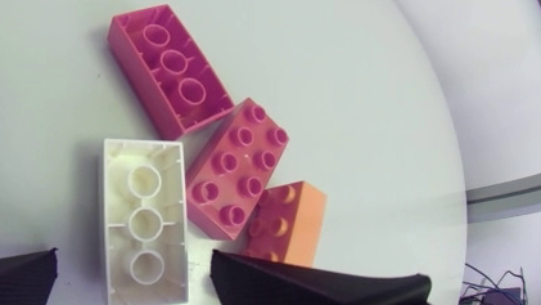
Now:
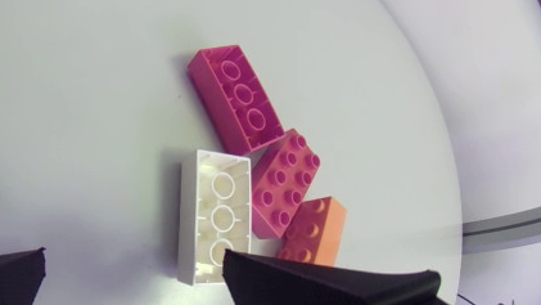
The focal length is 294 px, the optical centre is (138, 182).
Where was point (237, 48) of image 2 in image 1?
[166, 8]
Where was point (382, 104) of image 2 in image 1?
[368, 65]
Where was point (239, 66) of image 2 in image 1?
[169, 29]
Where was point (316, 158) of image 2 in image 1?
[282, 133]
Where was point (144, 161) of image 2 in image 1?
[54, 159]
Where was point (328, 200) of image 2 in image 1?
[299, 185]
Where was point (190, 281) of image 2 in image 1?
[106, 302]
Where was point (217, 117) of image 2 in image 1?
[144, 95]
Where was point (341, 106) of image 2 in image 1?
[317, 68]
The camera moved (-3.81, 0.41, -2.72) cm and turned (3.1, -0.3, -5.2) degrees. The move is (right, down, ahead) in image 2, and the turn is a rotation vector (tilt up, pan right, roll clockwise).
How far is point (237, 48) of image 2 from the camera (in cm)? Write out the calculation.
Match in image 1: (166, 8)
Lens distortion: too large to triangulate
Estimated depth ≈ 15.7 cm
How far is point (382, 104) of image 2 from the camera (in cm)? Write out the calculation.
Match in image 1: (368, 65)
Lens distortion: too large to triangulate
Estimated depth ≈ 24.0 cm
